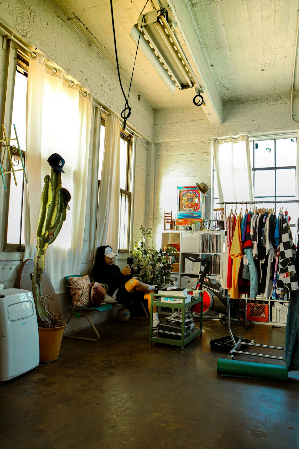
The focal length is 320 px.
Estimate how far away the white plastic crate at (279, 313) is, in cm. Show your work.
Edges: (279, 302), (279, 323)
Real size ≈ 36.4 cm
Size in pixels = 323 − 302 = 21 px
Depth = focal length × real size ÷ size in pixels = 320 × 36.4 ÷ 21 = 554.7 cm
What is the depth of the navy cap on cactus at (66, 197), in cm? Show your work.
Edges: (65, 188), (68, 209)
Real size ≈ 25.8 cm
Size in pixels = √((68 − 65)² + (209 − 188)²) = 21 px
Depth = focal length × real size ÷ size in pixels = 320 × 25.8 ÷ 21 = 393.1 cm
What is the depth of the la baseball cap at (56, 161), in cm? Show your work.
Edges: (56, 153), (56, 171)
Real size ≈ 20.4 cm
Size in pixels = 171 − 153 = 18 px
Depth = focal length × real size ÷ size in pixels = 320 × 20.4 ÷ 18 = 362.7 cm
